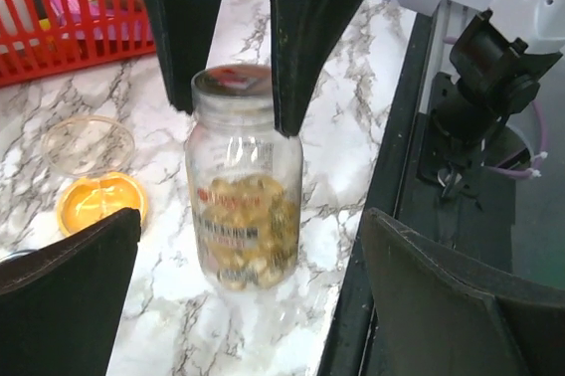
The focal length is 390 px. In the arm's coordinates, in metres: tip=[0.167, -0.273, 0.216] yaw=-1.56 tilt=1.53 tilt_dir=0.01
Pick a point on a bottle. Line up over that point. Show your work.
Bottle: at (245, 169)
Where the gripper would land: (248, 223)
Gap right in the image ~ -0.004 m
Gap up in the image ~ 0.011 m
Image right, in the arm's axes = (cos(yaw), sin(yaw)) = (cos(-1.56), sin(-1.56)) = (0.011, -1.000)
Image up, in the arm's axes = (-sin(yaw), cos(yaw)) = (1.000, 0.011)
Move = gap right * image right + gap up * image up = -0.004 * (0.011, -1.000) + 0.011 * (1.000, 0.011) = (0.011, 0.004) m
New position = tip + move = (0.167, -0.273) + (0.011, 0.004) = (0.178, -0.269) m
Distance to move = sqrt(0.011**2 + 0.004**2) = 0.012 m
Lined up before the move (within 0.02 m)? 0.012 < 0.02, so yes
